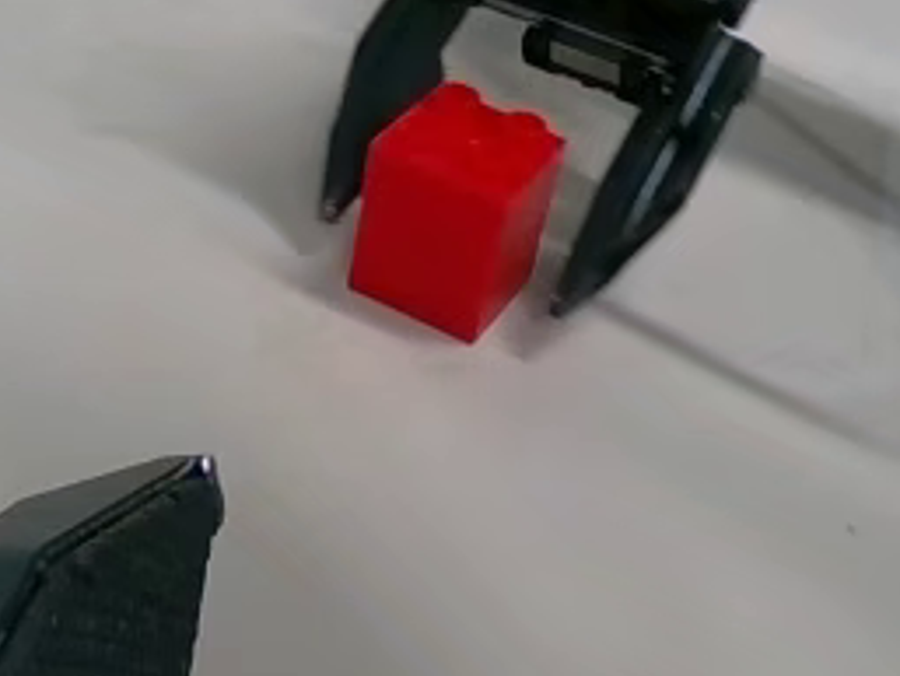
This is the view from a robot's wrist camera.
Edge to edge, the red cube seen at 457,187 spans 1.6 inches.
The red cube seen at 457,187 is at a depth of 10.9 inches.
